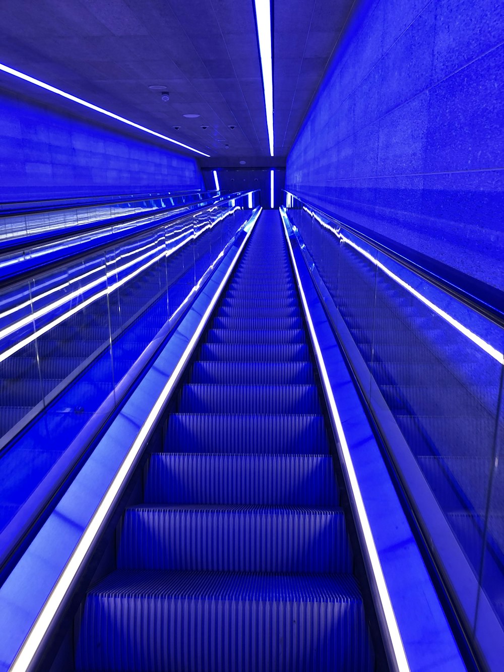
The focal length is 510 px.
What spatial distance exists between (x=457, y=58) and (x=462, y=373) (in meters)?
2.60

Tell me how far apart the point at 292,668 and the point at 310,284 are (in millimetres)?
5162

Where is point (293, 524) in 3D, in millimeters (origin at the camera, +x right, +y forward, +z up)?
(221, 2758, -1011)

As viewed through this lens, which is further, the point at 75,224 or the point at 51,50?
the point at 75,224

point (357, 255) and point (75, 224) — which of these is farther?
point (75, 224)

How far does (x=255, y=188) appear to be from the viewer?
39406mm

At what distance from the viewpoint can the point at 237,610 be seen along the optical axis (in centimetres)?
226

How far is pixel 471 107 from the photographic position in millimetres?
3182

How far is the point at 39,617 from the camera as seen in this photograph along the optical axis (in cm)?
193

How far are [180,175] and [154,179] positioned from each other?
608 cm

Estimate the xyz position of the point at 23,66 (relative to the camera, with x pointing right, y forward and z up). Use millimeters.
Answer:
(-4264, 9586, 5032)

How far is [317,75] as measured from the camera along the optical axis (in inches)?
434

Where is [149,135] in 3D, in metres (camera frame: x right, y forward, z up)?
(-4.19, 20.94, 8.17)

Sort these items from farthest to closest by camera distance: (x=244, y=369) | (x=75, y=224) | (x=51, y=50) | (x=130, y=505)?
(x=75, y=224), (x=51, y=50), (x=244, y=369), (x=130, y=505)

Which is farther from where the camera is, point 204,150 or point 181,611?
point 204,150

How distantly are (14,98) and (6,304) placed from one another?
11823 mm

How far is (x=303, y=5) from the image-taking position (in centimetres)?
680

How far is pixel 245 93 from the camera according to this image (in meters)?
12.4

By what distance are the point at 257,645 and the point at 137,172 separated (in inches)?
857

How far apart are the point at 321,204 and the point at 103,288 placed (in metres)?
10.3

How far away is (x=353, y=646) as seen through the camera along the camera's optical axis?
221cm

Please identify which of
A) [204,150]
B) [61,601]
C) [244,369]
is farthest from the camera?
[204,150]

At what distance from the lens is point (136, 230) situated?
14.6 feet
